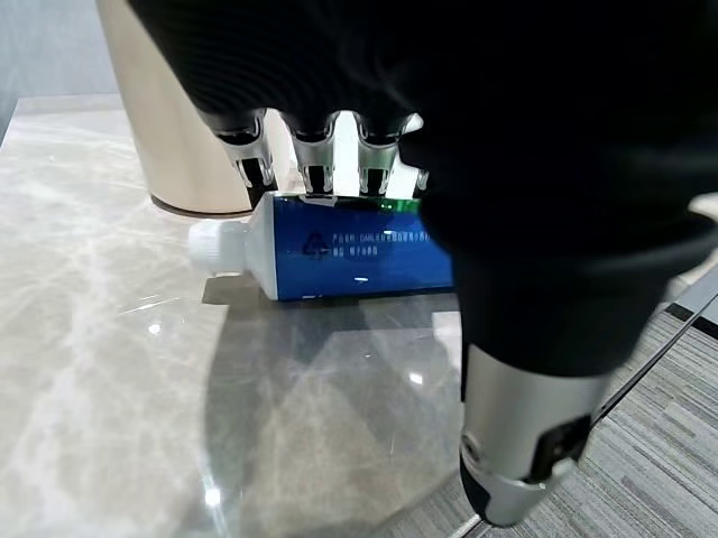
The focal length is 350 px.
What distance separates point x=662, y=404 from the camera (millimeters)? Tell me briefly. Maybe 1074 mm.
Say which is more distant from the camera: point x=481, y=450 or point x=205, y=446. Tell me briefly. That's point x=205, y=446.
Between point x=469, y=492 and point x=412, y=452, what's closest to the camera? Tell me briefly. Point x=469, y=492 is the nearer one.
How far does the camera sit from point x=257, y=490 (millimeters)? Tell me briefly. The depth is 114 mm.
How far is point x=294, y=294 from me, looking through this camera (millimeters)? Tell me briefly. Close to 148 mm.
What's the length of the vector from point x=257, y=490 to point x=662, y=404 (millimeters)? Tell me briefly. Looks like 1380 mm.
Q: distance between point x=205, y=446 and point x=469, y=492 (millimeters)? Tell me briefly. Estimated: 91 mm.
